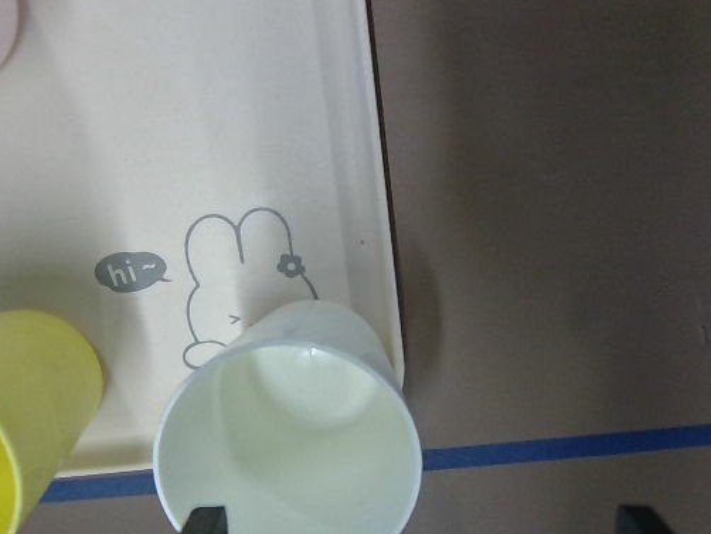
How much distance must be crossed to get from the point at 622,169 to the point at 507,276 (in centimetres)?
5.9

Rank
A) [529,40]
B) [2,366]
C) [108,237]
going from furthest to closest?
[108,237], [529,40], [2,366]

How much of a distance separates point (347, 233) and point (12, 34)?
0.138 meters

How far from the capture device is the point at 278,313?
24.5 centimetres

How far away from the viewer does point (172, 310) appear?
26.5 cm

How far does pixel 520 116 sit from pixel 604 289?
0.250 ft

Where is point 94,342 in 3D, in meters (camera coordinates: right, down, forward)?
(-0.106, 0.031, 0.269)

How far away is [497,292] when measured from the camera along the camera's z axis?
0.260 meters

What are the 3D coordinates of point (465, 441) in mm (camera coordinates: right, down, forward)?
(46, 74, 275)

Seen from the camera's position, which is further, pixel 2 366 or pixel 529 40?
pixel 529 40

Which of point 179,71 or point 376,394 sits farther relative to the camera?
point 376,394

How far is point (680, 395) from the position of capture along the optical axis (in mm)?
267

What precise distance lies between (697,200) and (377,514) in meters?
0.169

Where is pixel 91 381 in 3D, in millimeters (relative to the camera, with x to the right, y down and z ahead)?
(-102, 44, 255)

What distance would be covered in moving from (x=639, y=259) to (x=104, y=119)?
212 mm

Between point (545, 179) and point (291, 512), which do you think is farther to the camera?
point (545, 179)

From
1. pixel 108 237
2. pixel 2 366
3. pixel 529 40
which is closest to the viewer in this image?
pixel 2 366

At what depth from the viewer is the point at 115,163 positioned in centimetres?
25.4

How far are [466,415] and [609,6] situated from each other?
0.167 metres

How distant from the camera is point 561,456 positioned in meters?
0.274

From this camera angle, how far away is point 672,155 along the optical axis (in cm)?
24.6

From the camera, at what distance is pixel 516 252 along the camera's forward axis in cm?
25.7

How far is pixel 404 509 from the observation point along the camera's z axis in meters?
0.187
